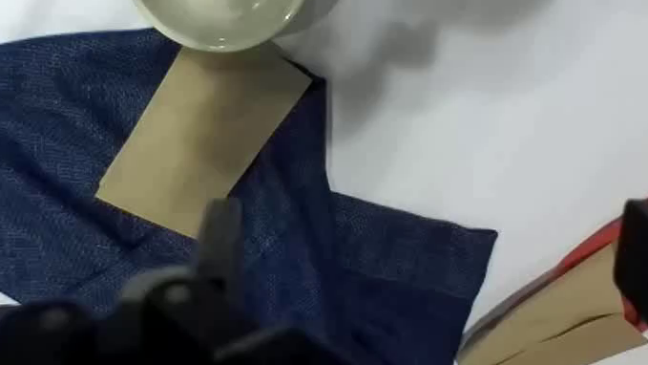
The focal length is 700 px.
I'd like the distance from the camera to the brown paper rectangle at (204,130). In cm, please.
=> 57.3 cm from the camera.
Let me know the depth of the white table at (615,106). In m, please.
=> Close to 0.623 m.
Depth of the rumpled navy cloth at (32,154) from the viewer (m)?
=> I'd estimate 0.561 m.
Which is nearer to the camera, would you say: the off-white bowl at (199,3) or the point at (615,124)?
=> Going with the off-white bowl at (199,3).
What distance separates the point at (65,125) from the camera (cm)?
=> 55.5 cm.
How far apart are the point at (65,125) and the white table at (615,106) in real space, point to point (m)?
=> The distance is about 0.469 m.
